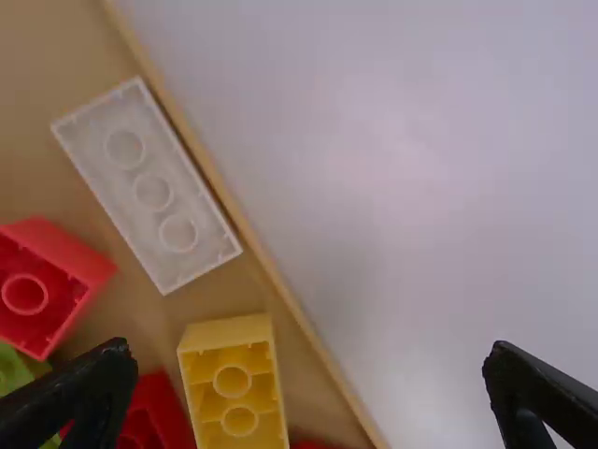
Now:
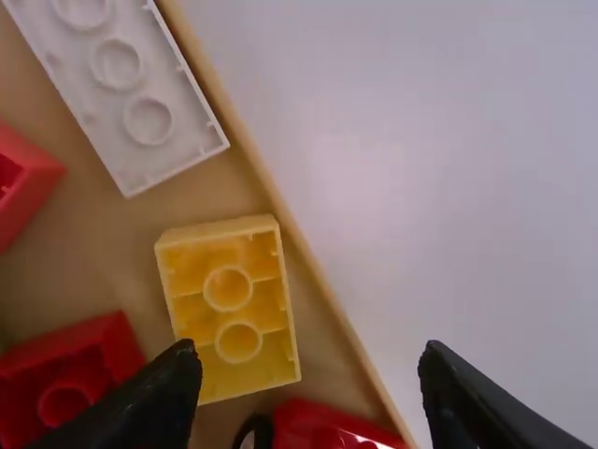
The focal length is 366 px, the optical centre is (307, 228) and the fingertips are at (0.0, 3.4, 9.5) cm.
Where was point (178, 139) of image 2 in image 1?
[201, 247]
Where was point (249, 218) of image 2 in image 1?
[253, 319]
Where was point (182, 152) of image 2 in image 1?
[204, 257]
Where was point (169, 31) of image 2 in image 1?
[194, 167]
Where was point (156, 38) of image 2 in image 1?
[183, 172]
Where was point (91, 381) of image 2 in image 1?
[139, 431]
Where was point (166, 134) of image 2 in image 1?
[192, 244]
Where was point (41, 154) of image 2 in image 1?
[99, 262]
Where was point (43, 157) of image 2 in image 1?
[102, 271]
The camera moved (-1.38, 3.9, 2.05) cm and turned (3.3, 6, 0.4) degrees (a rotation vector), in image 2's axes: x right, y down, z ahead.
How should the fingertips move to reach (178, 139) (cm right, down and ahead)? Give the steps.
In image 1: (201, 247)
Lens distortion: small
Corrected for the turn = (201, 247) rotated by (-3.3, -6, -0.4) degrees = (158, 270)
Parallax in y = 270 - 139 = 131 px
Pixels from centre = 270 - 228 = 42 px
Depth = (focal length · move down - pixels from centre · move ahead) / parallax = (366 · 3.9 - 42 · 2.05) / 131 = (1427.4 - 86.1) / 131 = 1341.3 / 131 = 10.2 cm
Right of the camera = (x - centre x) · depth / focal length = (178 - 307) · 10.2 / 366 = -3.6 cm
Down from the camera = (y - centre y) · depth / focal length = (139 - 228) · 10.2 / 366 = -2.5 cm
Offset = (right, down, depth) - fingertips = (-3.6, -2.5, 10.2) - (0.0, 3.4, 9.5) = (-3.6, -5.9, 0.7) cm
If I closed now, would that point be between the fingertips? no
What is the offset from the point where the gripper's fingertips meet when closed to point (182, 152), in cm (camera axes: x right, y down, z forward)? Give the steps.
In image 1: (204, 257)
Lens distortion: small
Corrected for the turn = (204, 257) rotated by (-3.3, -6, -0.4) degrees = (161, 281)
Parallax in y = 281 - 152 = 129 px
Pixels from centre = 281 - 228 = 53 px
Depth = (focal length · move down - pixels from centre · move ahead) / parallax = (366 · 3.9 - 53 · 2.05) / 129 = (1427.4 - 108.65) / 129 = 1318.75 / 129 = 10.2 cm
Right of the camera = (x - centre x) · depth / focal length = (182 - 307) · 10.2 / 366 = -3.5 cm
Down from the camera = (y - centre y) · depth / focal length = (152 - 228) · 10.2 / 366 = -2.1 cm
Offset = (right, down, depth) - fingertips = (-3.5, -2.1, 10.2) - (0.0, 3.4, 9.5) = (-3.5, -5.5, 0.7) cm
If I closed now, would that point be between the fingertips? no
